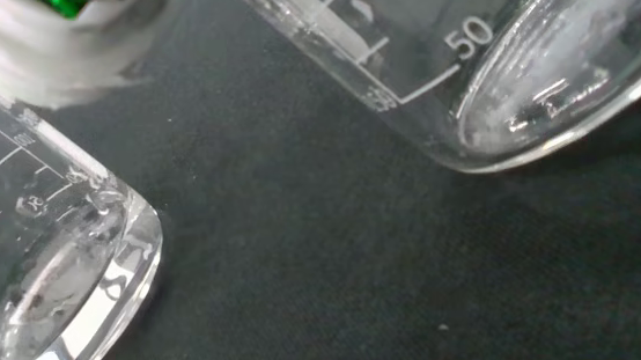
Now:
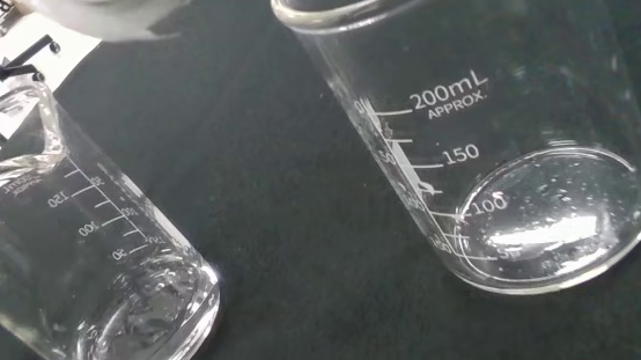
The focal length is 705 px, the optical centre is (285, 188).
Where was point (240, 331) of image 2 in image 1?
[185, 289]
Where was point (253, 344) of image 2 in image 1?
[200, 306]
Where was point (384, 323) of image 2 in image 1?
[378, 251]
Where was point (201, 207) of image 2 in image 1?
[157, 134]
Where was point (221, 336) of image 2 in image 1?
[161, 298]
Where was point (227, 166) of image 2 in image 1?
[190, 77]
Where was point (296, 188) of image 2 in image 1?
[267, 84]
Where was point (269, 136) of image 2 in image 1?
[238, 30]
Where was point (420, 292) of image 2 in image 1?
[433, 194]
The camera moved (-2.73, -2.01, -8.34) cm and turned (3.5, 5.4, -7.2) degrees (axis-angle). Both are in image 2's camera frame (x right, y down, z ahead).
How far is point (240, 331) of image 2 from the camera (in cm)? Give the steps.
In image 1: (185, 289)
Lens distortion: small
With the camera's turn undone = (185, 289) rotated by (-3.5, -5.4, 7.2) degrees = (100, 318)
Parallax in x = 100 − 240 = -140 px
Pixels from centre = 100 − 285 = -185 px
Depth = (focal length × move right − pixels from centre × move ahead) / parallax = (705 × (-2.73) − (-185) × (-8.34)) / (-140) = (-1924.65 − 1542.9) / (-140) = -3467.55 / (-140) = 24.8 cm
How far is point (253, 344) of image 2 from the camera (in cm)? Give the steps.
In image 1: (200, 306)
Lens distortion: small
With the camera's turn undone = (200, 306) rotated by (-3.5, -5.4, 7.2) degrees = (113, 337)
Parallax in x = 113 − 253 = -140 px
Pixels from centre = 113 − 285 = -172 px
Depth = (focal length × move right − pixels from centre × move ahead) / parallax = (705 × (-2.73) − (-172) × (-8.34)) / (-140) = (-1924.65 − 1434.48) / (-140) = -3359.13 / (-140) = 24.0 cm
